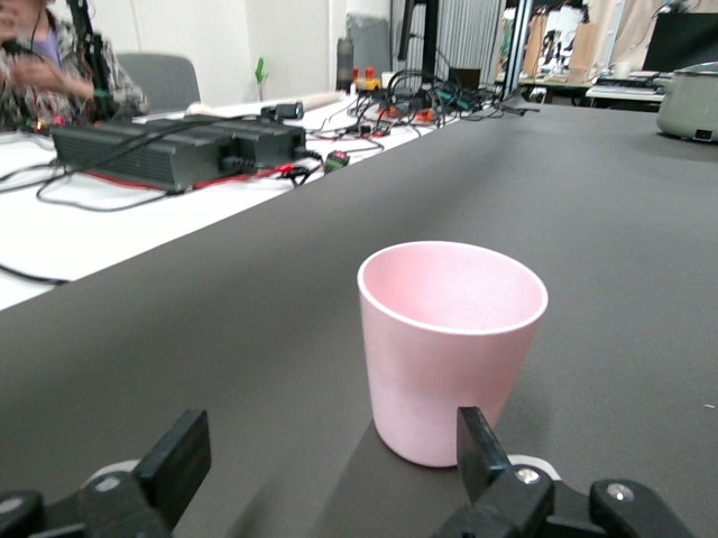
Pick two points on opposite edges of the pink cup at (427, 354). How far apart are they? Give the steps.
True size ≈ 6.5 cm
Edges: (367, 360), (530, 344)
Size in the image = √((530 − 367)² + (360 − 344)²) = 164 px
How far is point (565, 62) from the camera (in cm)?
301.5
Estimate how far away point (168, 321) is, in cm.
29.3
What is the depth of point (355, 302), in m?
0.32
